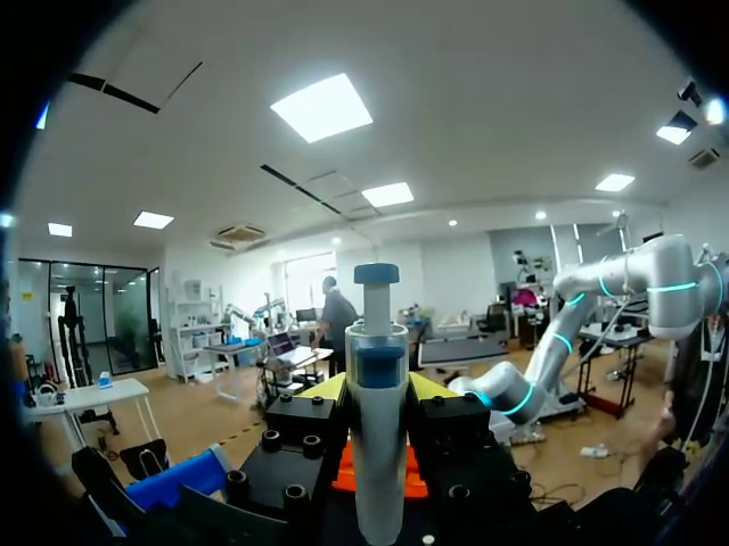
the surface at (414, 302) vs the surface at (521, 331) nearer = The surface at (521, 331)
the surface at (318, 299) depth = 5.87 m
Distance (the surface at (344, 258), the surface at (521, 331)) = 4.20 m
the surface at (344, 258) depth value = 5.67 m
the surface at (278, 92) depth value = 1.15 m
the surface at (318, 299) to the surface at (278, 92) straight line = 5.07 m
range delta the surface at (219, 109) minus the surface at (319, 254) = -4.72 m
